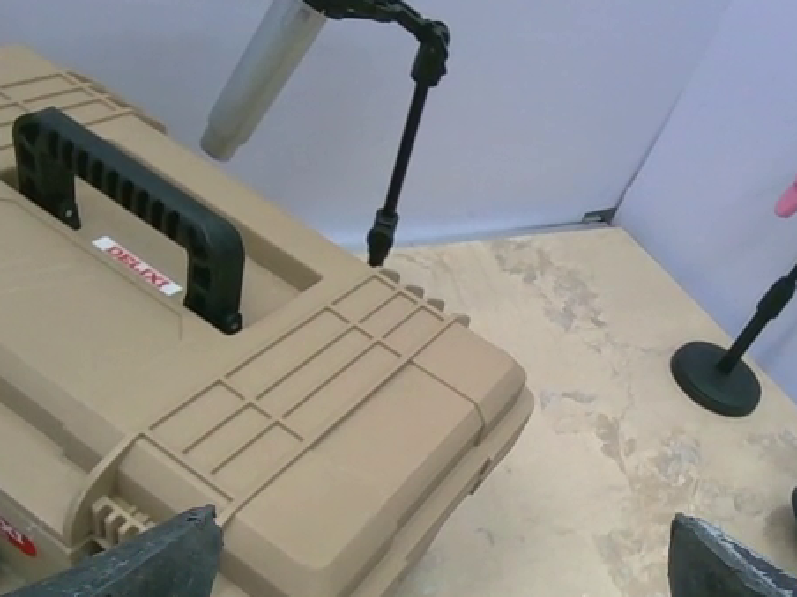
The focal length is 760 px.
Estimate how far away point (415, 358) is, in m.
0.414
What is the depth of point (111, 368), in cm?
34.3
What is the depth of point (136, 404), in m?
0.333
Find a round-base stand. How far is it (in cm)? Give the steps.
Position in the image: (725, 393)
Endpoints: (676, 354), (757, 406)
Size in pixels = √((757 − 676)² + (406 − 354)²) = 96 px
Actual size ≈ 10.8 cm
Distance = focal length × actual size ÷ size in pixels = 760 × 10.8 ÷ 96 = 85.5 cm
